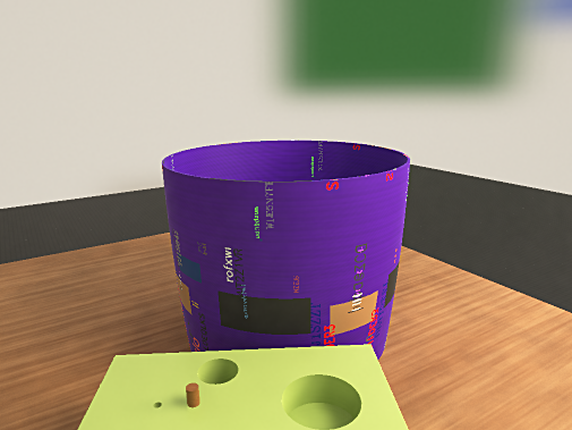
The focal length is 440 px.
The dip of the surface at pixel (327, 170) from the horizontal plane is 89 deg.
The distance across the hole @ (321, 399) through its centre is 4.4 cm.
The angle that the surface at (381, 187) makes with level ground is 90 deg.
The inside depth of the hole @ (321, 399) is 2.1 cm.
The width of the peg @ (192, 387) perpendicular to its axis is 0.7 cm.
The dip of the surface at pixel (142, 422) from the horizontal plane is 0 deg.
